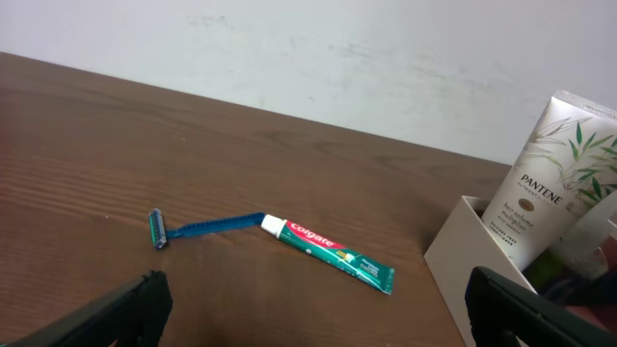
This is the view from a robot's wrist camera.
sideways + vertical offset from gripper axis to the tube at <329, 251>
Right 18 mm, down 136 mm.
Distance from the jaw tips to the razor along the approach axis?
192 mm.
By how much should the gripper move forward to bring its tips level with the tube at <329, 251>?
179 mm.
